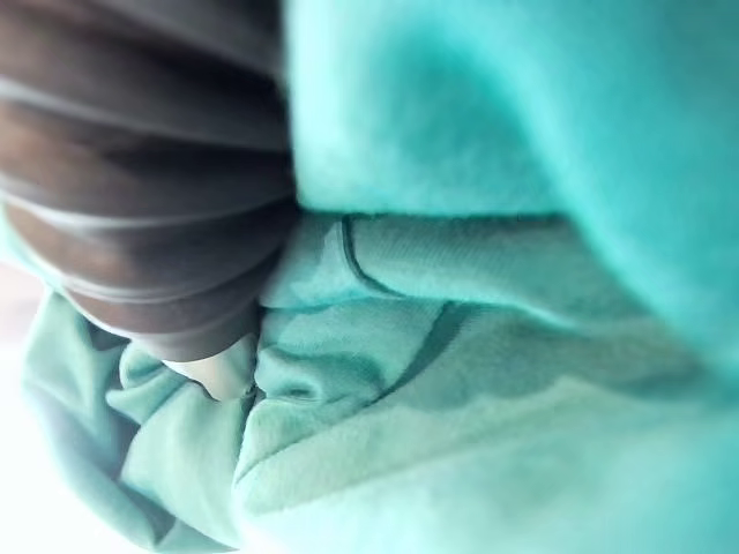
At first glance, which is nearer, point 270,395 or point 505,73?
point 505,73

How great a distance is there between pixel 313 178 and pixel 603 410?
0.069 m

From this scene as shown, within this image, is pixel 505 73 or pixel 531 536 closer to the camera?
pixel 505 73

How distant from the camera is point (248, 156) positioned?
63 mm

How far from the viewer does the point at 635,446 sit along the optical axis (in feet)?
0.210

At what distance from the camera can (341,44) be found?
6.3 cm

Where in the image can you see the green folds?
(486,345)

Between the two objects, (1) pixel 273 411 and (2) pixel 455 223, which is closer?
(2) pixel 455 223

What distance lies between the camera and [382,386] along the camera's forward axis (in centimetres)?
8.5

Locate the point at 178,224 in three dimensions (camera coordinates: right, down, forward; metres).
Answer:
(-0.032, -0.012, 0.061)

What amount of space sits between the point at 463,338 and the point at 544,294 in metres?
0.022

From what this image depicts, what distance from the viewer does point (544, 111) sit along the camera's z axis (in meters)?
0.047

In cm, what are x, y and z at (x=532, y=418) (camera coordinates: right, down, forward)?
(3.5, 2.6, 7.2)

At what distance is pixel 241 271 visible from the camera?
0.074 metres

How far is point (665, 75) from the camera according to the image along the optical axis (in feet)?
0.159

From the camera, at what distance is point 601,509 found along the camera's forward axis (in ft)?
0.224

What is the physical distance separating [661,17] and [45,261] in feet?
0.380

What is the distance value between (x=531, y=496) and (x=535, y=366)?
0.029 metres
